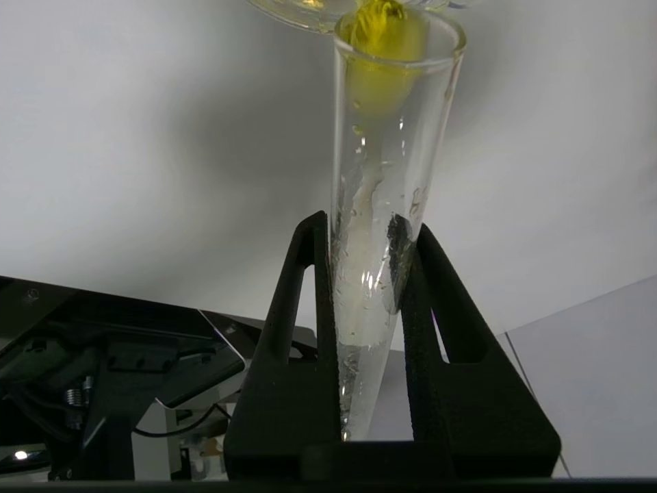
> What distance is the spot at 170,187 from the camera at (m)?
The depth is 0.215 m.
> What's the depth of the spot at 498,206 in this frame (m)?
Its depth is about 0.325 m.
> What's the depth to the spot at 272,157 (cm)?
21.6 cm or so.
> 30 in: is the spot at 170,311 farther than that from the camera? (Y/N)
N
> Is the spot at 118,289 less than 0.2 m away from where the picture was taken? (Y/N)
N
